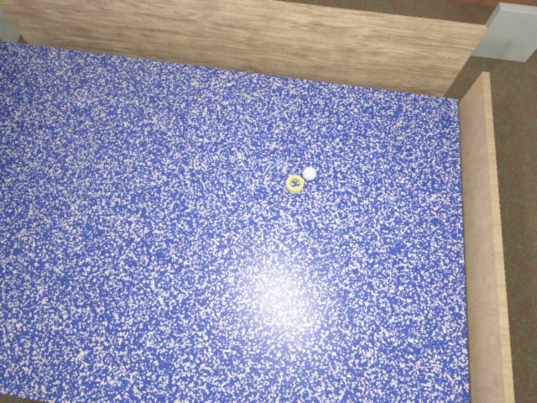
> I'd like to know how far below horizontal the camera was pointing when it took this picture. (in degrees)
68°
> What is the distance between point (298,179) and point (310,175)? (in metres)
0.040 metres
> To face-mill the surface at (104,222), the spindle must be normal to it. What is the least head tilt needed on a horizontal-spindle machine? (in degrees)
90°
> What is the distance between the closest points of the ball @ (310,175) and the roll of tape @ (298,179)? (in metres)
0.008 metres
